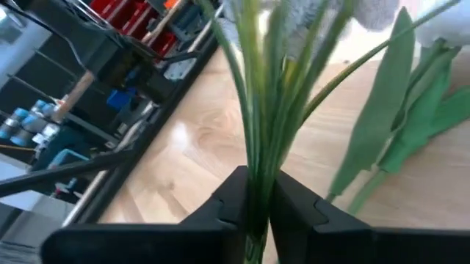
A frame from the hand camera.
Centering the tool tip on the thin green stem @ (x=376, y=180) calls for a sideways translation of 3 in to the right.
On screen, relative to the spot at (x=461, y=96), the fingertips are lower.
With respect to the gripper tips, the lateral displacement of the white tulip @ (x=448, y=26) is 4 in to the right.
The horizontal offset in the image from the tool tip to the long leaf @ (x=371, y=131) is 3 in to the right.
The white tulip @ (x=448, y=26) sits 5 in from the camera.
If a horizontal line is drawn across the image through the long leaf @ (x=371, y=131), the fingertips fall below it.
